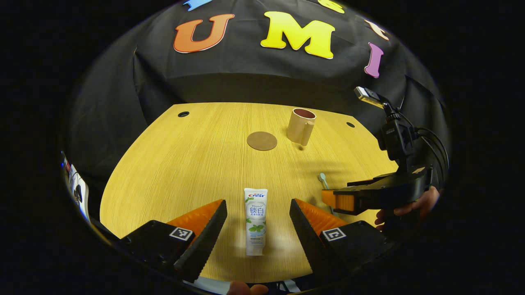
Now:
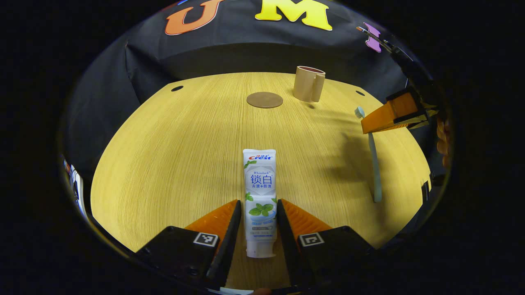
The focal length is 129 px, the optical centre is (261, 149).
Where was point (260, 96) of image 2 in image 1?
[258, 137]
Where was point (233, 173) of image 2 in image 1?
[237, 206]
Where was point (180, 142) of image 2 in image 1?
[194, 176]
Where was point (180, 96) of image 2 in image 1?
[187, 126]
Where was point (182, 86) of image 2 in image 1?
[188, 112]
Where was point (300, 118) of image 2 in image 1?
[289, 161]
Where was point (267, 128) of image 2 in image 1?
[262, 170]
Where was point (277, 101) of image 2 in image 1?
[272, 143]
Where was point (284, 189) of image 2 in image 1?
[271, 219]
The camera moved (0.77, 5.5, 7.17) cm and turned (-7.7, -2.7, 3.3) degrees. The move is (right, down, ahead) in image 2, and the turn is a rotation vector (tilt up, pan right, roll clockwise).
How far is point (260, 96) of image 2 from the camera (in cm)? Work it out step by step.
Same point in image 1: (258, 137)
Lens distortion: too large to triangulate
Estimated depth ≈ 28.8 cm
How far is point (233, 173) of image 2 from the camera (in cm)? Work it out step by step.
Same point in image 1: (237, 206)
Lens distortion: too large to triangulate
Estimated depth ≈ 15.9 cm
